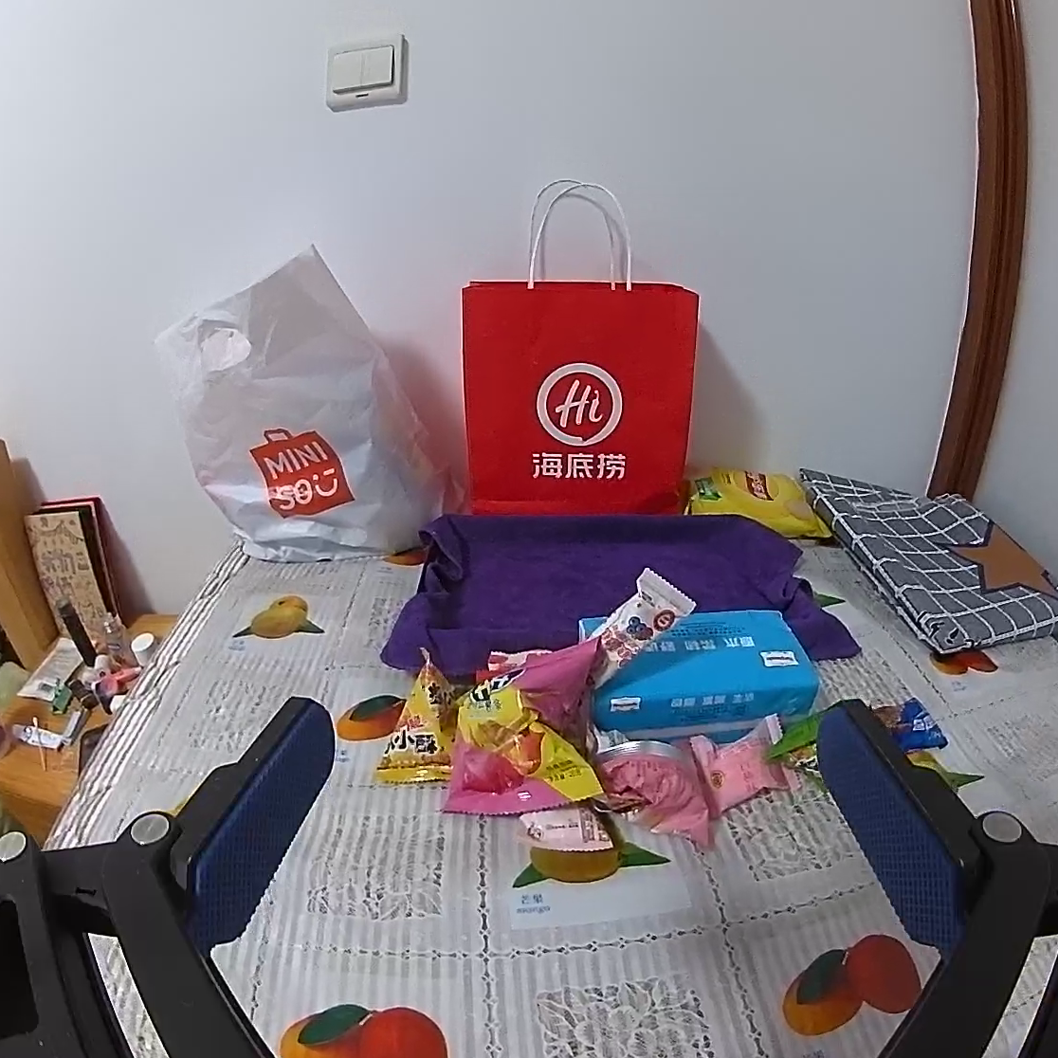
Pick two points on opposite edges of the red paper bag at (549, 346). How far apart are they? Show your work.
Actual span: about 22.7 cm
Endpoints: (463, 346), (695, 346)
Span in pixels = 695 - 463 = 232 px
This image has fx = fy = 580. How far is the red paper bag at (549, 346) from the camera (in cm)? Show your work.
Distance = focal length * actual span / span in pixels = 580 * 22.7 / 232 = 56.8 cm
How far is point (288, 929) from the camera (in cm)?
23.2
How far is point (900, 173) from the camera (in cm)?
55.4
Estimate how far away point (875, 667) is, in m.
0.45
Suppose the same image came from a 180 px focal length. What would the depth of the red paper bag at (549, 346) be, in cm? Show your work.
Distance = focal length * actual span / span in pixels = 180 * 22.7 / 232 = 17.6 cm
